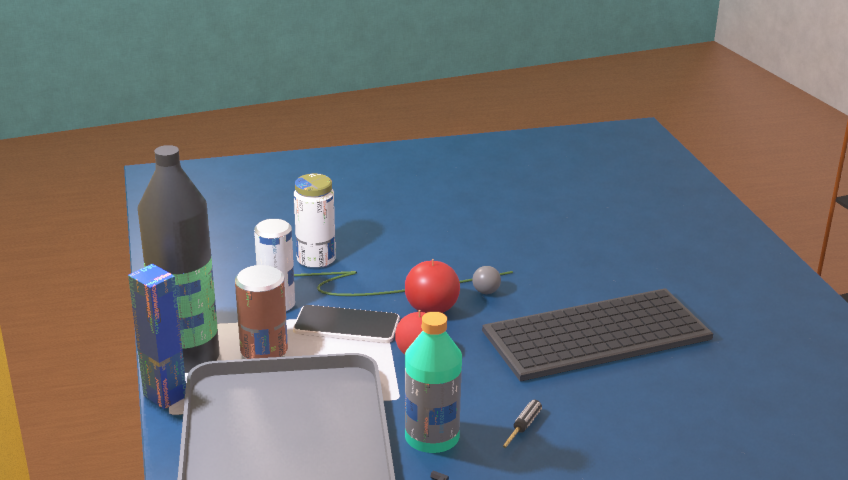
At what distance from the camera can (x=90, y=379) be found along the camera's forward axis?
2777 millimetres

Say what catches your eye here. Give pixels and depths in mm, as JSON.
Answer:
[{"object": "box", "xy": [158, 335], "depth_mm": 1484}, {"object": "bottle", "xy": [433, 387], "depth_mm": 1419}]

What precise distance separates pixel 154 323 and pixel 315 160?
2.558ft

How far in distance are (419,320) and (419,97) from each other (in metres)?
2.76

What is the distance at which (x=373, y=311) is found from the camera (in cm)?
173.3

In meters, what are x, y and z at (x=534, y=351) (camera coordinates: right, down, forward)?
(0.152, 0.153, 1.633)

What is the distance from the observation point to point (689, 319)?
5.606 ft

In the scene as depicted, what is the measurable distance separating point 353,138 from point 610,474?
2666mm

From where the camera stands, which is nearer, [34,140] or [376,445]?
[376,445]

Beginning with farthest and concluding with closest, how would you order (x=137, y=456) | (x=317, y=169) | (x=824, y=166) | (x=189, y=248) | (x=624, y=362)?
(x=824, y=166)
(x=137, y=456)
(x=317, y=169)
(x=624, y=362)
(x=189, y=248)

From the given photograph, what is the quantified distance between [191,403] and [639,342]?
0.62 meters

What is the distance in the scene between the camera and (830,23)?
4211mm

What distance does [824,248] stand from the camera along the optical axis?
2552 mm

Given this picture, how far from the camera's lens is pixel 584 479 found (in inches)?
56.21

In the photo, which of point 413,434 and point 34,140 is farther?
point 34,140

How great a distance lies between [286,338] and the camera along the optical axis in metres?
1.64

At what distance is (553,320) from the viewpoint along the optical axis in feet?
5.58

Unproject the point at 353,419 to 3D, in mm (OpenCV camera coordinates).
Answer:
(-90, 230, 1519)
